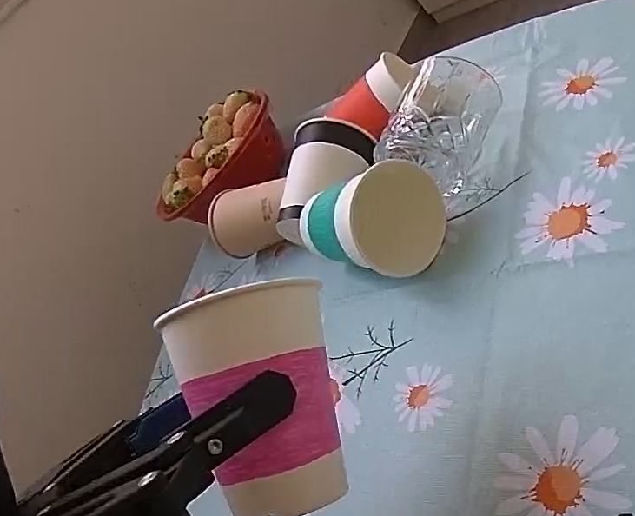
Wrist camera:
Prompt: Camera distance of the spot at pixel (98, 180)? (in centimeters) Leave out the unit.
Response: 87.3

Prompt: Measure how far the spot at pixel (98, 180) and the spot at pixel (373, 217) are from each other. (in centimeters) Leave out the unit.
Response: 69.4

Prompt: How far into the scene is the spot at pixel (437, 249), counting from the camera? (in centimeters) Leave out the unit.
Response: 35.3

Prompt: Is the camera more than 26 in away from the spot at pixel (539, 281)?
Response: No.

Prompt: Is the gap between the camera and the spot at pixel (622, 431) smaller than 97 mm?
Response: No.

